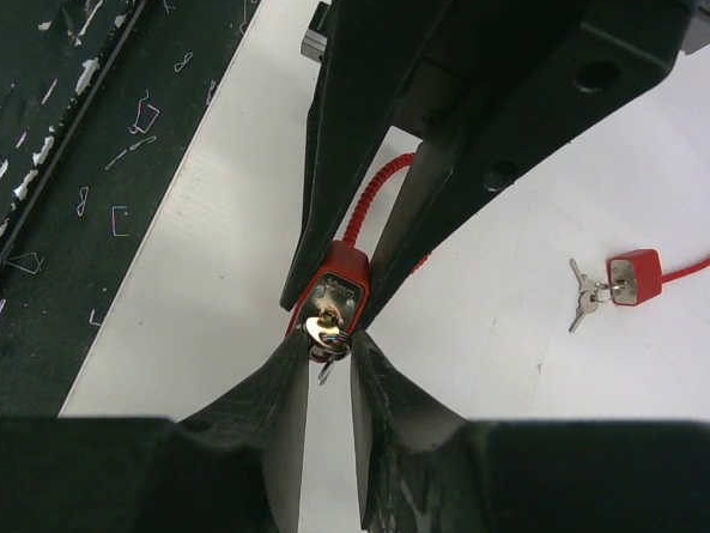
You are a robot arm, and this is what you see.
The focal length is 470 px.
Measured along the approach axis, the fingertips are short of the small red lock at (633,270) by 4.8 inches.
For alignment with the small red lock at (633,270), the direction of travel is right.
